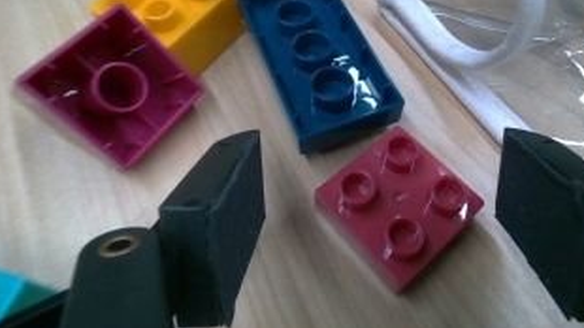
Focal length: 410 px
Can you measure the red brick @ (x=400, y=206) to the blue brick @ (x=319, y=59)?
approximately 2 inches
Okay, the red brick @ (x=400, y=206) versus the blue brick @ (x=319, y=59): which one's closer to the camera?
the red brick
